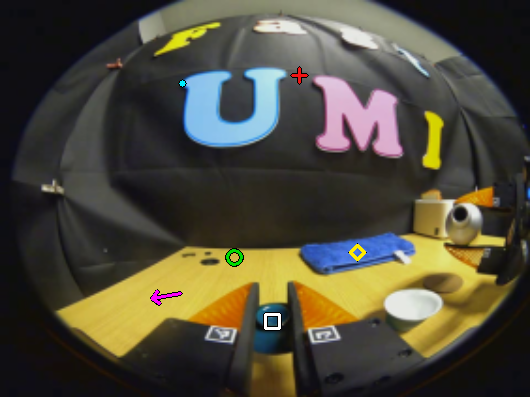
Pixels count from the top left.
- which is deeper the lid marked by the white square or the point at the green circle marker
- the point at the green circle marker
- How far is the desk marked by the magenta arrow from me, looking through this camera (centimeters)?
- approximately 20.9 centimeters
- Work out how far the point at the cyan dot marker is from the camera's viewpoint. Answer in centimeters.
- approximately 41.5 centimeters
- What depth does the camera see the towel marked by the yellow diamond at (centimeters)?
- approximately 39.6 centimeters
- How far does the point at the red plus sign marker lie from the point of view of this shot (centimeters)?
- approximately 43.4 centimeters
